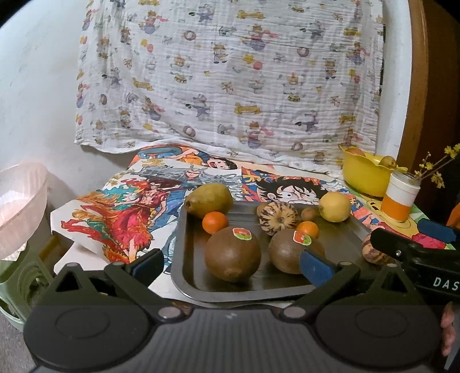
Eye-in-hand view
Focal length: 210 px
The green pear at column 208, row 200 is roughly 4.2 centimetres across.
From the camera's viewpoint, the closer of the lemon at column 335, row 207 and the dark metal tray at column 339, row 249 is the dark metal tray.
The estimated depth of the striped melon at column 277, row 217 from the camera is 27.6 centimetres.
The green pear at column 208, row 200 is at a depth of 28.7 centimetres.
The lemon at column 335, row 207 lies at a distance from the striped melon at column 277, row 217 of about 12.8 centimetres.
